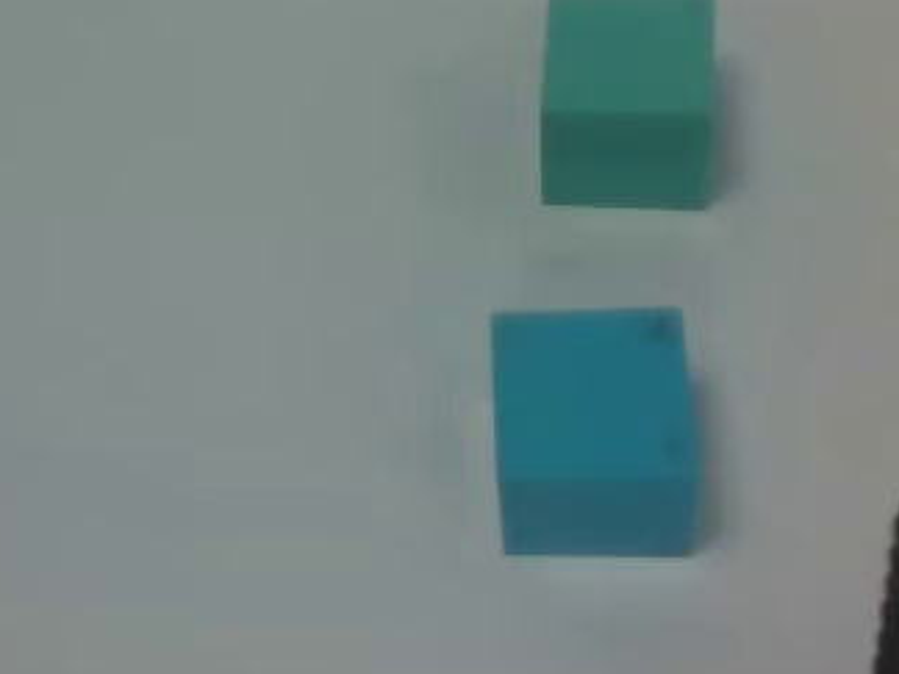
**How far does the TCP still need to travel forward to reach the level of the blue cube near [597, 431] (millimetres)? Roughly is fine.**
Measured along the approach axis, the fingertips are short of the blue cube near [597, 431] by 200 mm.

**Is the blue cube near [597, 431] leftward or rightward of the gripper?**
In the photo, the blue cube near [597, 431] is found to the right of the gripper.

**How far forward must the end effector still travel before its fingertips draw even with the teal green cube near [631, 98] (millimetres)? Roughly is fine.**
In the gripper's forward direction, the gap from the tips to the teal green cube near [631, 98] measures 268 mm.

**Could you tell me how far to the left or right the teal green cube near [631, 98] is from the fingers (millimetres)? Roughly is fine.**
Measured sideways from the fingers, the position of the teal green cube near [631, 98] is 106 mm right.

